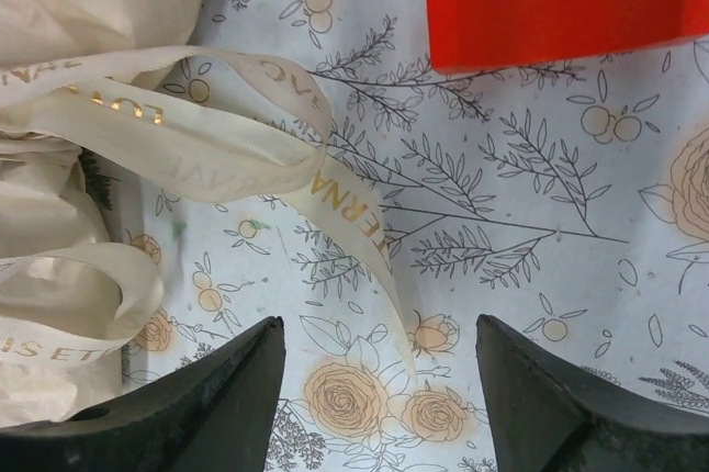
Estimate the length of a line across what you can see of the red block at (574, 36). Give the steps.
True size ~ 7.1 cm
Edge pixels: (430, 36), (697, 36)
Size in the image = 697 - 430 = 267 px
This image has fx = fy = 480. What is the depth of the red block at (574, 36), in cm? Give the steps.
Distance = focal length * true size / size in the image = 480 * 7.1 / 267 = 12.8 cm
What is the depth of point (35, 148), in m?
0.166
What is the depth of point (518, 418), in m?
0.105
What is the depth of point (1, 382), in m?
0.199
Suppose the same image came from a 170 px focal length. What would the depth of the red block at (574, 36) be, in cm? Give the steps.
Distance = focal length * true size / size in the image = 170 * 7.1 / 267 = 4.5 cm
